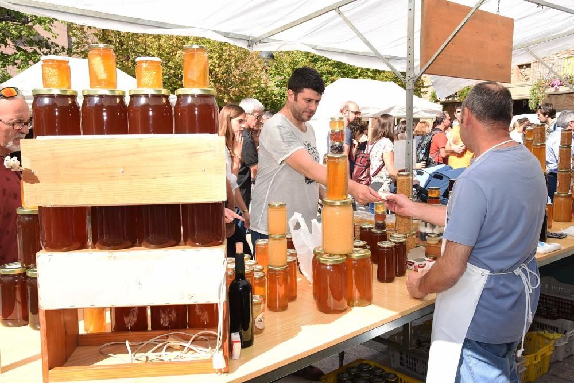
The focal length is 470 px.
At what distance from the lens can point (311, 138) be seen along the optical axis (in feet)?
10.6

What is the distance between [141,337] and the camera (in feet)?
5.93

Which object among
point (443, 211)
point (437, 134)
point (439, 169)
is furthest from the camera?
point (437, 134)

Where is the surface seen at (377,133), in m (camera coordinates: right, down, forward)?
(1.21, -0.78, 6.25)

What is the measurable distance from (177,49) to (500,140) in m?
12.3

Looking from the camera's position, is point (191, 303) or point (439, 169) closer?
point (191, 303)

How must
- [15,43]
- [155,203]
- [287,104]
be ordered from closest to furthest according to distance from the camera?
1. [155,203]
2. [287,104]
3. [15,43]

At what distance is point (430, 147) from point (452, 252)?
666 cm

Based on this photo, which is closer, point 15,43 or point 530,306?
point 530,306

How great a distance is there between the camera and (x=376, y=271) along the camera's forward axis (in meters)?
2.53

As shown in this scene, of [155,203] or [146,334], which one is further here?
[146,334]

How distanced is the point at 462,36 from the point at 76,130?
9.24 ft

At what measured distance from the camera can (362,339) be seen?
1903 millimetres

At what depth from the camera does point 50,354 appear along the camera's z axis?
1512 mm

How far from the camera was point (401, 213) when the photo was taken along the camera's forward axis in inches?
104

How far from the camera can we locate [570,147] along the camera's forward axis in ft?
12.4

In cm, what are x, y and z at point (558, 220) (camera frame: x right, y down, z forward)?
(224, 24, 385)

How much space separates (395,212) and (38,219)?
5.96 ft

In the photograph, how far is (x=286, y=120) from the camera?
299 cm

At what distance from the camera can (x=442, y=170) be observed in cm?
449

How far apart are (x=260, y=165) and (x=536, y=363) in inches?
98.6

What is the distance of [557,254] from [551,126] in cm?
458

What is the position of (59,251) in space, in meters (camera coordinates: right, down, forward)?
(-0.72, 0.19, 1.49)
